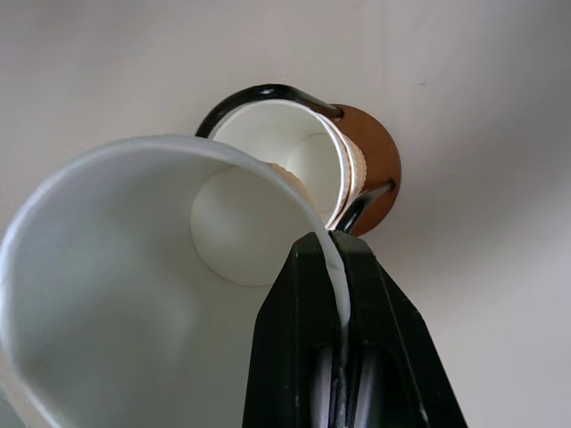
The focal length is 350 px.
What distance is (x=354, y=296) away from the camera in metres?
0.064

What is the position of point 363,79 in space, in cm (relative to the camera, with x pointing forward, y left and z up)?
(28.0, -6.2, 10.9)

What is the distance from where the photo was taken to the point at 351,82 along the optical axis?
283 mm

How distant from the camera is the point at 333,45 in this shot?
0.928 ft

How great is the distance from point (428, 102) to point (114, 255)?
25.1 centimetres

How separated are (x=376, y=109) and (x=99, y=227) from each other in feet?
0.797

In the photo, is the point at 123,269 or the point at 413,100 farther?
the point at 413,100

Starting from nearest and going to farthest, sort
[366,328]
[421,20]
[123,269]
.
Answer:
[366,328] < [123,269] < [421,20]

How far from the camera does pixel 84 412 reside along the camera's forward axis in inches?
3.22

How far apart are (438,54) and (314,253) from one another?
252 mm

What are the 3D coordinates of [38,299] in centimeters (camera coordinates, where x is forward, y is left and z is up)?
(7.8, 5.6, -1.9)

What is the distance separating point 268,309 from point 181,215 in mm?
77

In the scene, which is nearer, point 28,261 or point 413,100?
point 28,261

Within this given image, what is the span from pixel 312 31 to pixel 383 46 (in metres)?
0.059

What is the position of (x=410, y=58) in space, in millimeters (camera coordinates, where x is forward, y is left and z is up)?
(267, -96, 121)

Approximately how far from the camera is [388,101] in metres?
0.277

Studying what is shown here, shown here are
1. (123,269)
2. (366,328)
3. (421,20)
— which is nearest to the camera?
(366,328)

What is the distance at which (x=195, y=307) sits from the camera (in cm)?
12.8

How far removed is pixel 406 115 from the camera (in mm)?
275

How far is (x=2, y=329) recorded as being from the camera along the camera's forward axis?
0.236 ft

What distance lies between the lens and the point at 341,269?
0.069m

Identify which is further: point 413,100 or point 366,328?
point 413,100

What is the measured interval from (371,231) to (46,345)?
10.00 inches
